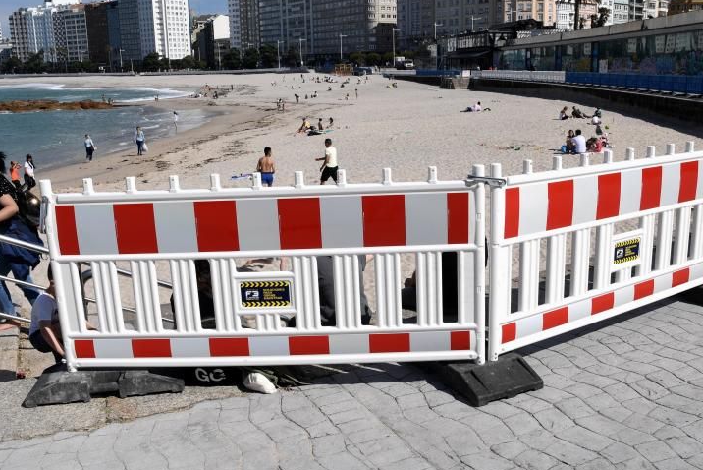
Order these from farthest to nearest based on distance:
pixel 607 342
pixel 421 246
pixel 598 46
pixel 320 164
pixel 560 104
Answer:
pixel 598 46 → pixel 560 104 → pixel 320 164 → pixel 607 342 → pixel 421 246

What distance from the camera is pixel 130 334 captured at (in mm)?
4316

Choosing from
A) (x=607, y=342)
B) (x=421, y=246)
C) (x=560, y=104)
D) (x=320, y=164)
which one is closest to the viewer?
(x=421, y=246)

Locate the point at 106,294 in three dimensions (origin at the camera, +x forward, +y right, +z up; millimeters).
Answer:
(4273, -1433, -349)

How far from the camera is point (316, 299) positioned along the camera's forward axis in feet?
13.6

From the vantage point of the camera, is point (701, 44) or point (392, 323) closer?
point (392, 323)

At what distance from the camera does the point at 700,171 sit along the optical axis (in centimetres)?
510

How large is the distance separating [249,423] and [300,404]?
0.33m

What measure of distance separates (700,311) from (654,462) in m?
2.46

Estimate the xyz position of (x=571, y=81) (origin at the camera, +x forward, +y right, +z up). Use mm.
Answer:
(51034, 16040, 11178)

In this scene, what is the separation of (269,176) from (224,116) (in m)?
46.9

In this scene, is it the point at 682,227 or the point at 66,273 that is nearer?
the point at 66,273

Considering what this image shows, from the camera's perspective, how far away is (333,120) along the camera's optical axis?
44.4 metres

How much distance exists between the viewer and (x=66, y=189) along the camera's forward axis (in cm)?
2353

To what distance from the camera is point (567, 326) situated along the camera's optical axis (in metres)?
4.53

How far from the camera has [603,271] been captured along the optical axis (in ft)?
15.3

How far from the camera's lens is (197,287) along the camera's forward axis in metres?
4.35

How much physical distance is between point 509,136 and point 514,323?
25.0 m

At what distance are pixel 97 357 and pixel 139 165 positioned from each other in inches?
1037

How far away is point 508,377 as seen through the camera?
13.4 feet

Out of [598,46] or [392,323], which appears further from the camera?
[598,46]

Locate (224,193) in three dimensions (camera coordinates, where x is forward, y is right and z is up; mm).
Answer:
(4023, -706, 233)

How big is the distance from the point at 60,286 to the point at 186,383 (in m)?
0.93
